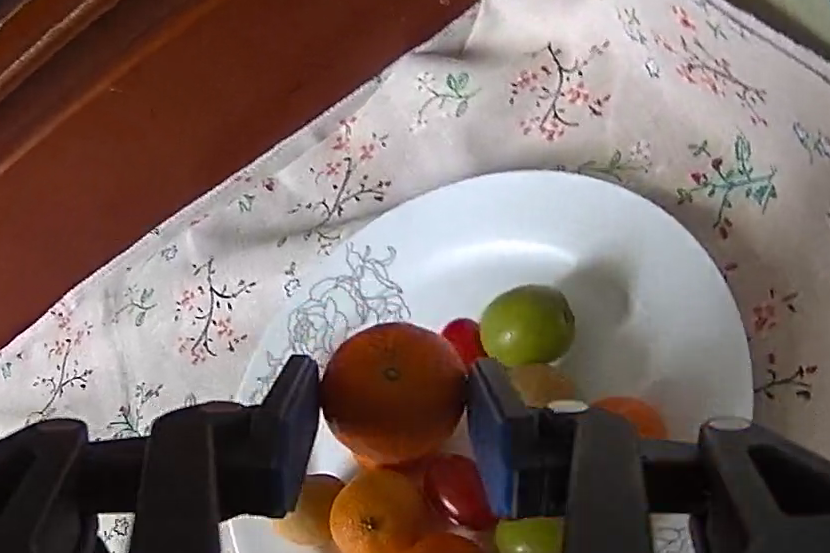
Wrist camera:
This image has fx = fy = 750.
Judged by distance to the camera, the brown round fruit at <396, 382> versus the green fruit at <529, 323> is closer.
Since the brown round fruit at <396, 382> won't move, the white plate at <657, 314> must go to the left in the image to meet it.
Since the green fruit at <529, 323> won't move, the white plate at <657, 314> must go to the left in the image to meet it.
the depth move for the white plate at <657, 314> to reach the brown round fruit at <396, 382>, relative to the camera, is closer
